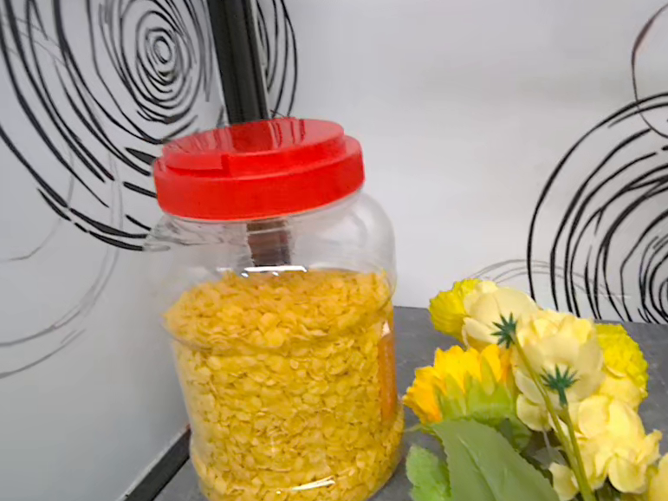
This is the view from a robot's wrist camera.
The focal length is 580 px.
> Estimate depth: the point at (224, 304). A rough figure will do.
Approximately 303 mm.
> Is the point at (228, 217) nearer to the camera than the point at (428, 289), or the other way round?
The point at (228, 217) is the nearer one.
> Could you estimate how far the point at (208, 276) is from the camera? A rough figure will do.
The camera is 304 mm from the point at (208, 276).
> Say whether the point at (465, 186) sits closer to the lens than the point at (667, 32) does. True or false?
False
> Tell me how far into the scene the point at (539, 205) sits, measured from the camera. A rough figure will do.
I'd estimate 553 mm.
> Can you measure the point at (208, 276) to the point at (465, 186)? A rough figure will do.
approx 340 mm
